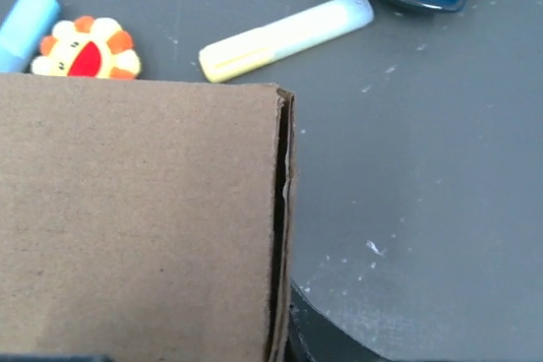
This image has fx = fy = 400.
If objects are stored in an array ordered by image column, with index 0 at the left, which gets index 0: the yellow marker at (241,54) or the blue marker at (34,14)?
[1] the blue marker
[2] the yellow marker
[1] the blue marker
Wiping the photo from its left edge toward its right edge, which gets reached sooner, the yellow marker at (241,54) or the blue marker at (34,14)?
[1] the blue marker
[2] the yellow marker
[1] the blue marker
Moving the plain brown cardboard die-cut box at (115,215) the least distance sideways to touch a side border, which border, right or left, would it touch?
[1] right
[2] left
[2] left
